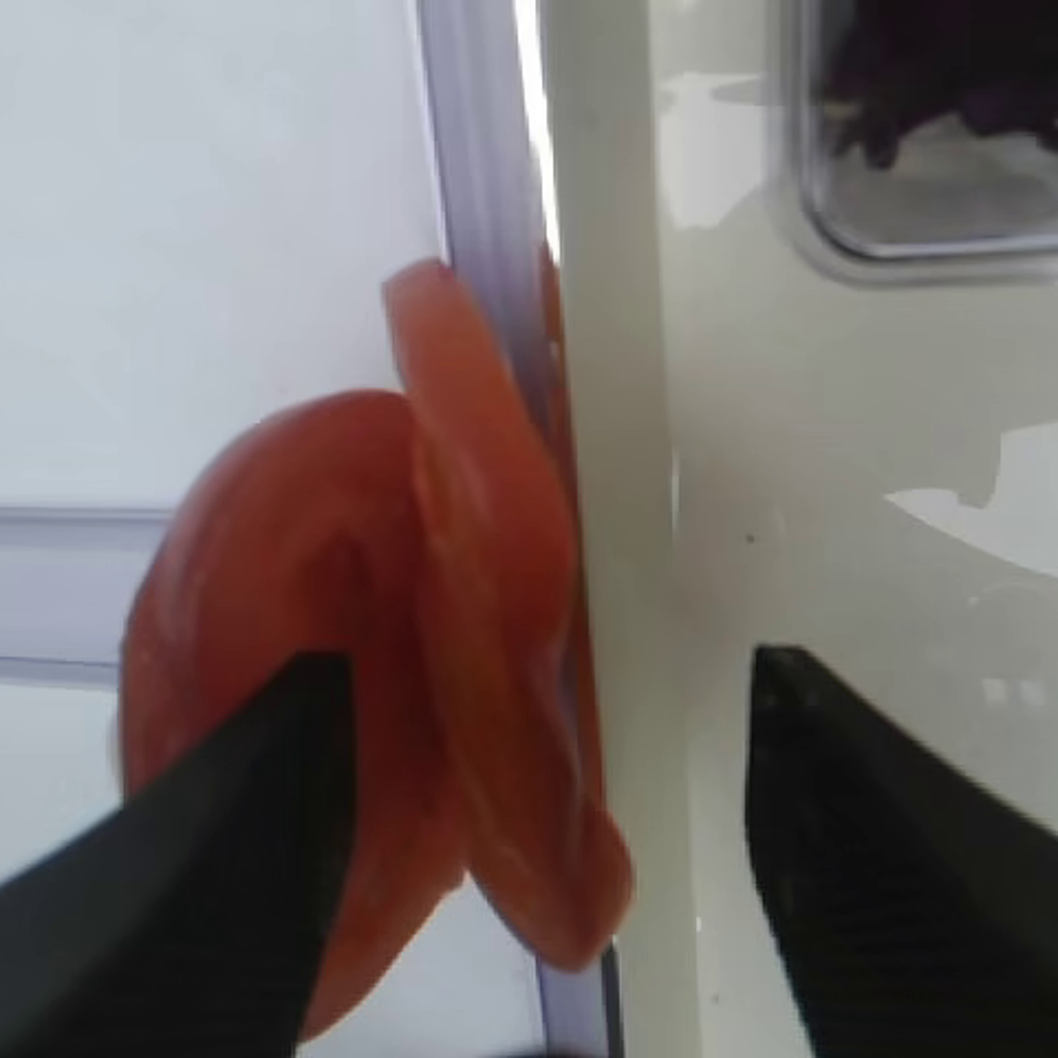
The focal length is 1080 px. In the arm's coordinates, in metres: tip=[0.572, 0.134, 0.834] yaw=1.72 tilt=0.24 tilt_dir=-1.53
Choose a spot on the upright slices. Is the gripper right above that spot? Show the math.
Upright slices: at (422, 730)
Going straight down, the gripper lands at: (554, 727)
Error right in the image ≈ -0.021 m
Error up in the image ≈ -0.013 m
Image right, in the arm's axes = (cos(yaw), sin(yaw)) = (cos(1.72), sin(1.72)) = (-0.149, 0.989)
Image up, in the arm's axes = (-sin(yaw), cos(yaw)) = (-0.989, -0.149)
Move = error right × image right + error up × image up = -0.021 × (-0.149, 0.989) + (-0.013) × (-0.989, -0.149) = (0.016, -0.019) m
New position = tip + move = (0.572, 0.134) + (0.016, -0.019) = (0.588, 0.115) m
Distance to move = √(0.016² + (-0.019)²) = 0.025 m
Lined up (within 0.02 m)? 0.025 ≥ 0.02, so no
